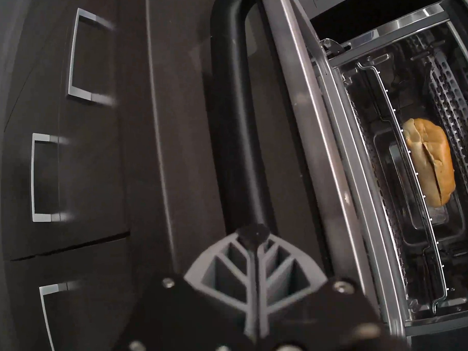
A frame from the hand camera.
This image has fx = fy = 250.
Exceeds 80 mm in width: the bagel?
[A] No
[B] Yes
A
